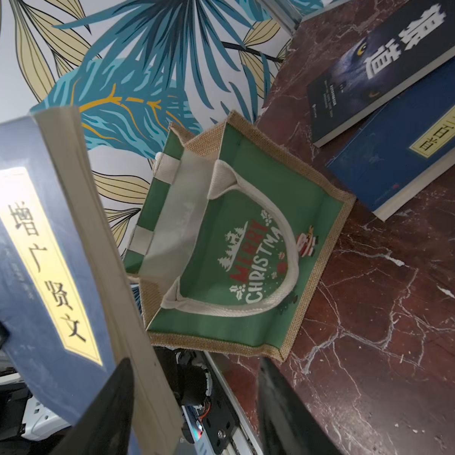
Operator: Estimate the camera's range to the white handle. In mm, please.
Robot: approx. 264 mm
Operator: Give me the fingertip distance to the canvas bag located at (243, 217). In mm, please.
Robot: approx. 235 mm
Operator: In which lateral direction, left or right, does the white handle sit relative to the gripper?
Robot: right
Operator: If the end effector should aim straight at the blue book located at (435, 122), what in-plane move is needed? In mm, please.
Robot: right: 288 mm, then up: 53 mm
Operator: how far do I still have to push forward to be even with the blue book located at (435, 122)
In mm, please.
Robot: approx. 264 mm
